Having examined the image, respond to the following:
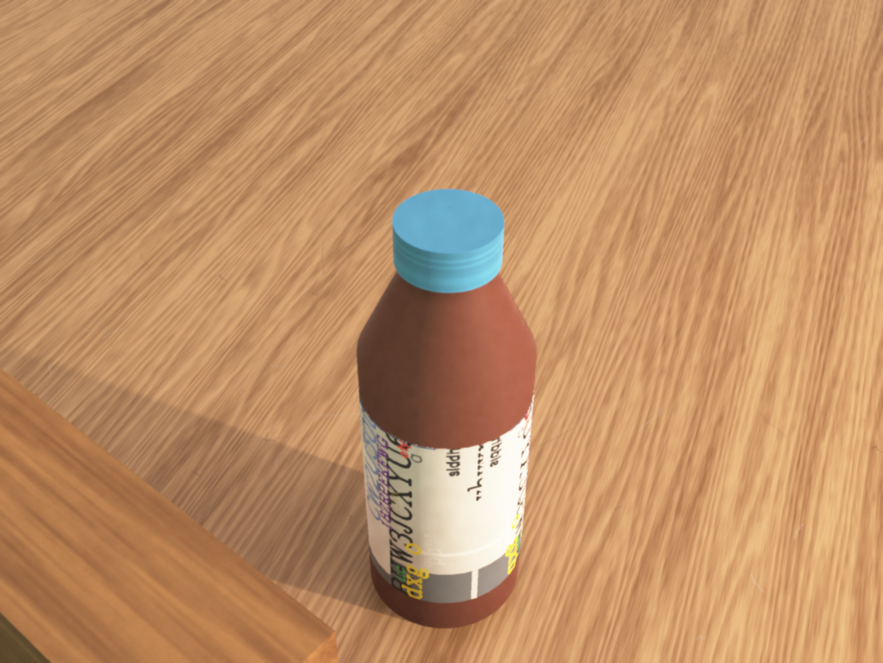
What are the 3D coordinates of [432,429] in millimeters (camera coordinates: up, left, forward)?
(-28, 3, 295)

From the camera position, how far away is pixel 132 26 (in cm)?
71.4

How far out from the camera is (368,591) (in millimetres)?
370

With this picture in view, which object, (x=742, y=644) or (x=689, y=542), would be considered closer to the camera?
(x=742, y=644)

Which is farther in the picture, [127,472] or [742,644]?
[742,644]

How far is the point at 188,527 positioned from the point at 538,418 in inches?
7.01

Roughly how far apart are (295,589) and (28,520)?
104 mm

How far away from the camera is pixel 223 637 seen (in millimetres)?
271

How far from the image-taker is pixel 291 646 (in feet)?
0.882

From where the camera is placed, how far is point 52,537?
295 millimetres

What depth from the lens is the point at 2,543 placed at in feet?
0.961

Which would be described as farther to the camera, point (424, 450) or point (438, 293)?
point (424, 450)

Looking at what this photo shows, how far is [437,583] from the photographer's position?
13.44 inches

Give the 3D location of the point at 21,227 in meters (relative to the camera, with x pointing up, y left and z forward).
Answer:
(0.053, 0.215, 0.535)

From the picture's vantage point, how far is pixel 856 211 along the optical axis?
55.0cm

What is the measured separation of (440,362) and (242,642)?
0.089 metres
